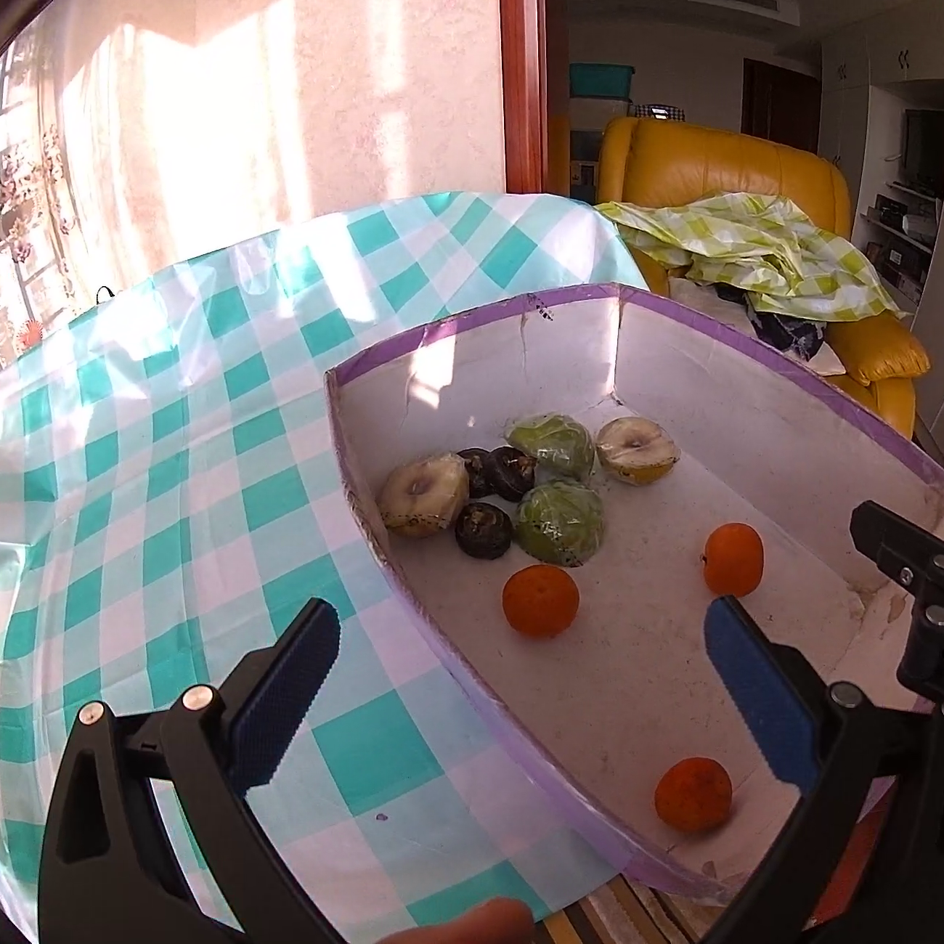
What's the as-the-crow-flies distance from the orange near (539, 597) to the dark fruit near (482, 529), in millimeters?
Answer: 65
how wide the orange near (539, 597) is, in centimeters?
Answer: 4.1
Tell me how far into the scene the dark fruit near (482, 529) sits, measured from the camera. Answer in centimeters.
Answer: 27.4
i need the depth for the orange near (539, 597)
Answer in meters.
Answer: 0.227
